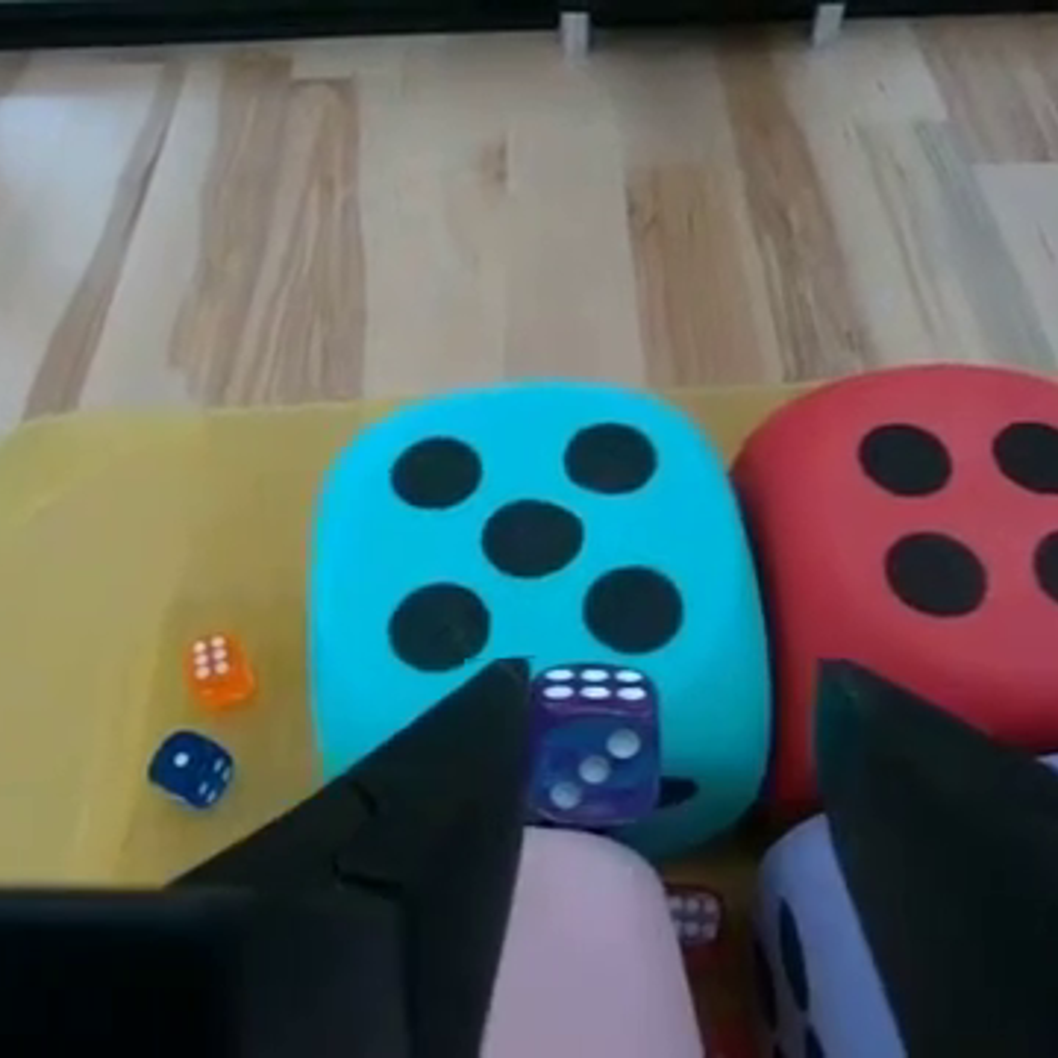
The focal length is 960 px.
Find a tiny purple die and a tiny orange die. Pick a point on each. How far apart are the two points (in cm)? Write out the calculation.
Tiny purple die: pixel (192, 765), depth ≈ 21.8 cm
Tiny orange die: pixel (218, 674), depth ≈ 23.0 cm
Offset in the image plane ≈ 1.9 cm
Depth offset = 23.0 − 21.8 = 1.2 cm
Total distance = √(offset in the image plane² + depth offset²) = √(1.9² + 1.2²) = 2.2 cm
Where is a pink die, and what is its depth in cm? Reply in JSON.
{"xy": [592, 997], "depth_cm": 12.8}
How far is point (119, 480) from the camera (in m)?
0.214
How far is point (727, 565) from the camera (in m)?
0.167
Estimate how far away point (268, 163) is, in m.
0.365
